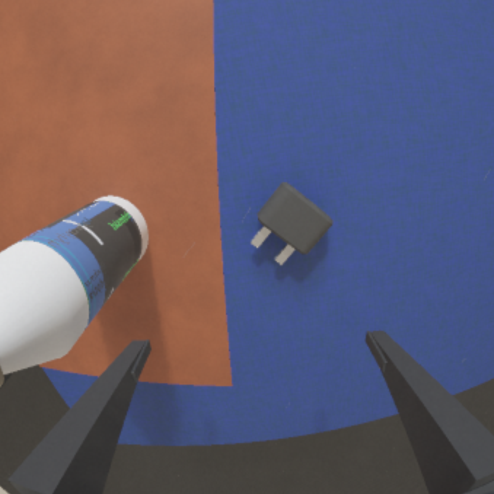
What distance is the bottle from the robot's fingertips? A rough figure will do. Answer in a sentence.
The gap from the gripper tips to the bottle is around 98 mm.
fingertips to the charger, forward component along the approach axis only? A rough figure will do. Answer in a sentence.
Along the gripper's pointing direction, the charger lies ahead of the fingertips by 83 mm.
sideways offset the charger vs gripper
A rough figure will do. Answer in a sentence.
Taken left-right from the claw, the charger is located 24 mm right.
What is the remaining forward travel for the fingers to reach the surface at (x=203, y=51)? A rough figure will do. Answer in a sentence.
Projected onto the approach axis, the distance from the fingertips to the surface at (x=203, y=51) comes to 99 mm.
